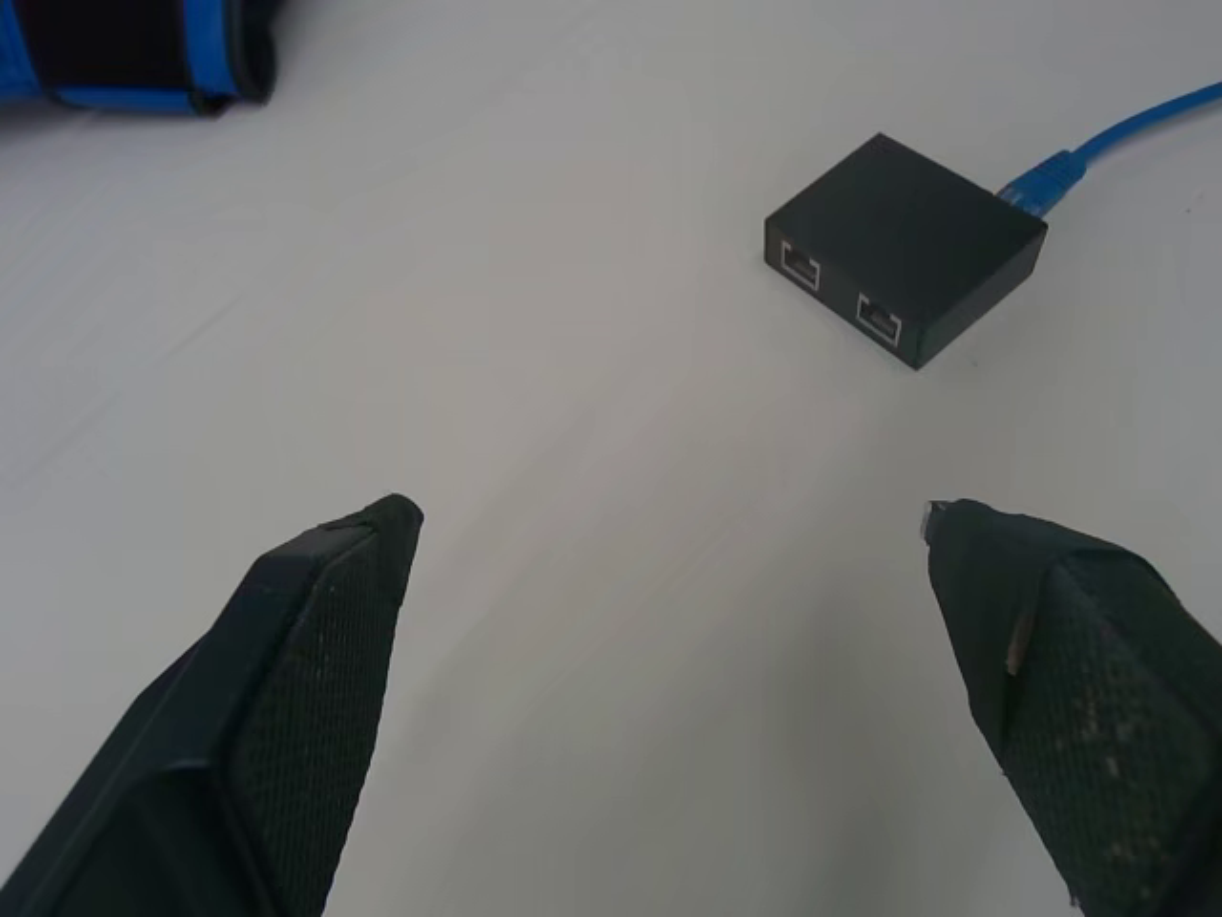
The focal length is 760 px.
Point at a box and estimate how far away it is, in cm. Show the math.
Position in the image: (907, 249)
Edge pixels: (817, 178), (993, 306)
Size in the image = √((993 − 817)² + (306 − 178)²) = 218 px
Real size ≈ 5.9 cm
Depth = focal length × real size ÷ size in the image = 760 × 5.9 ÷ 218 = 20.6 cm
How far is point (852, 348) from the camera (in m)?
0.20
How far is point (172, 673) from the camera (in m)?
0.06
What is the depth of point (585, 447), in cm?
20.3
